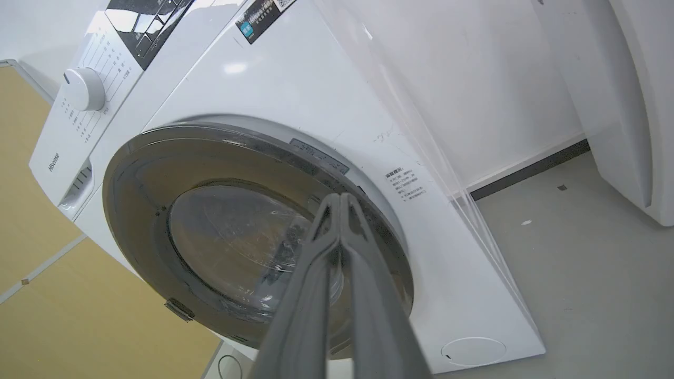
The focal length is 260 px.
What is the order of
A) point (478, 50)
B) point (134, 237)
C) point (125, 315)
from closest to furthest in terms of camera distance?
point (134, 237) → point (478, 50) → point (125, 315)

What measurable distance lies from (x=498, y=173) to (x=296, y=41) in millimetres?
779

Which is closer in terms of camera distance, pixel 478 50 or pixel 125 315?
pixel 478 50

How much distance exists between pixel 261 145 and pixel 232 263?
325 millimetres

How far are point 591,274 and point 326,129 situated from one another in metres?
0.628

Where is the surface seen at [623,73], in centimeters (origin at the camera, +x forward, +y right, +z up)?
(37.1, 44.1, 17.2)

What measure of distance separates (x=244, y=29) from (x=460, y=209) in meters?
0.336

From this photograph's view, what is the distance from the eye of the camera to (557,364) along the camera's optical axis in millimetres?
442

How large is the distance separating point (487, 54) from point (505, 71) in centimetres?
6.7

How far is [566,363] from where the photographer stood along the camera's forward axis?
43.4cm

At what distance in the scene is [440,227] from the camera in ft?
1.097

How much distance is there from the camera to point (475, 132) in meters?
0.752

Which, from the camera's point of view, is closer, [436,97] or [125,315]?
[436,97]

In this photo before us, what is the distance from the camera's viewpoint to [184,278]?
0.488 metres

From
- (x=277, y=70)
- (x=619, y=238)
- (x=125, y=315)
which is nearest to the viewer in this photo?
(x=277, y=70)

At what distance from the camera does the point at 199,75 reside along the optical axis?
297 millimetres

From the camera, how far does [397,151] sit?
0.950 ft

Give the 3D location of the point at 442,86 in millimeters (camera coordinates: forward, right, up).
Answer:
(701, 290, 272)

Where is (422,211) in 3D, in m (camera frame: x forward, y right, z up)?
(0.326, 0.109, -0.032)

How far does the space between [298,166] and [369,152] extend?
0.278 ft

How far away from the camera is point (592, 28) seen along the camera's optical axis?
14.07 inches

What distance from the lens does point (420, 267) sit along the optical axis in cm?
37.9

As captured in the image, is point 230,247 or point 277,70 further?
point 230,247
